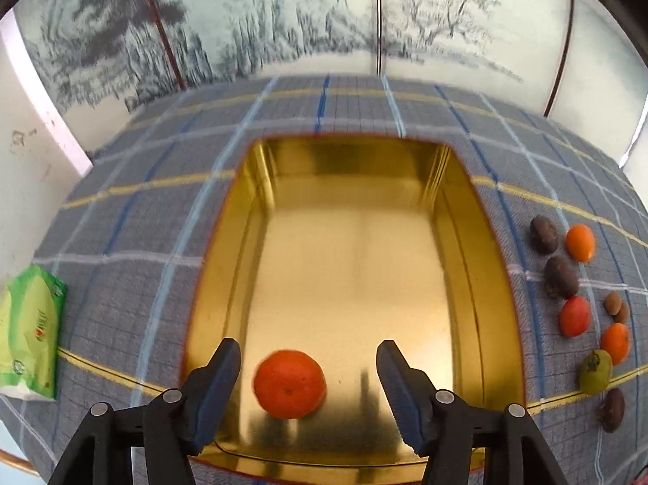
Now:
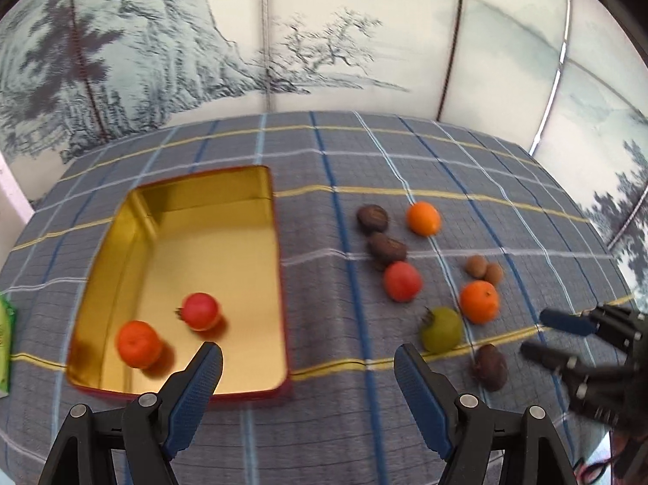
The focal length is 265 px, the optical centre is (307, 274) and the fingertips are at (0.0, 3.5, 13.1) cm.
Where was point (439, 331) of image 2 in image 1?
[599, 376]
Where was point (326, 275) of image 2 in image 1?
[518, 299]
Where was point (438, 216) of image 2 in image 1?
[593, 243]
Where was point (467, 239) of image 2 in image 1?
[602, 270]
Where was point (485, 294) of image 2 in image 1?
[625, 338]
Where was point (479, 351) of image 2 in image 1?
[609, 394]
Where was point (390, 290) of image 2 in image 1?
[565, 323]
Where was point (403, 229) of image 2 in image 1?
[563, 251]
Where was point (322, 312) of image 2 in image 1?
[517, 344]
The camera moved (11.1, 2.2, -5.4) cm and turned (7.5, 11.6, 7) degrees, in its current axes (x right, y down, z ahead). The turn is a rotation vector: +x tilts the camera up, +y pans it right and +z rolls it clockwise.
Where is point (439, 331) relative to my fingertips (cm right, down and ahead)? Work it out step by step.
In image 1: (599, 376)
Lens distortion: too large to triangulate
Depth ≈ 18.0 cm
Right of the camera ≈ 10.0 cm
Down from the camera ≈ 4.3 cm
From the fingertips = (right, down, depth) − fingertips = (10.0, 4.3, 18.0) − (0.0, 3.5, 13.1) = (10.0, 0.8, 4.9) cm
Would the fingertips close on that exact spot? no
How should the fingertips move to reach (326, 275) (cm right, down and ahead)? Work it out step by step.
In image 1: (518, 299)
Lens distortion: too large to triangulate
Depth ≈ 23.5 cm
Right of the camera = (x − centre x) × depth ÷ focal length = (326 − 307) × 23.5 ÷ 265 = 1.7 cm
Down from the camera = (y − centre y) × depth ÷ focal length = (275 − 274) × 23.5 ÷ 265 = 0.1 cm
From the fingertips = (right, down, depth) − fingertips = (1.7, 0.1, 23.5) − (0.0, 3.5, 13.1) = (1.7, -3.4, 10.4) cm
Would the fingertips close on that exact spot? no
